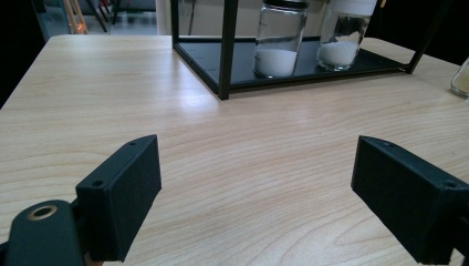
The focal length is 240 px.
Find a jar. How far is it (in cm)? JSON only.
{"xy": [283, 13], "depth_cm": 27.5}
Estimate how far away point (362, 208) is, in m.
0.17
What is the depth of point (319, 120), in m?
0.27
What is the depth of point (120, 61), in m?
0.34
